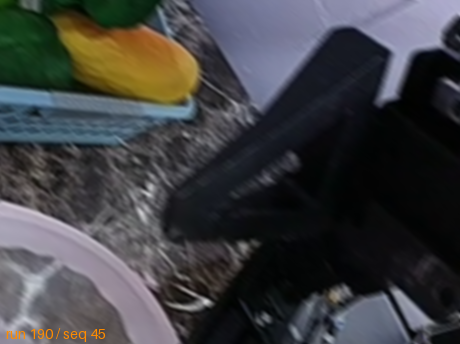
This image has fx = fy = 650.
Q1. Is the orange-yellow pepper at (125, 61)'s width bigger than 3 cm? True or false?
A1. True

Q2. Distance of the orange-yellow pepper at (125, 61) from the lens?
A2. The depth at the orange-yellow pepper at (125, 61) is 43 cm.

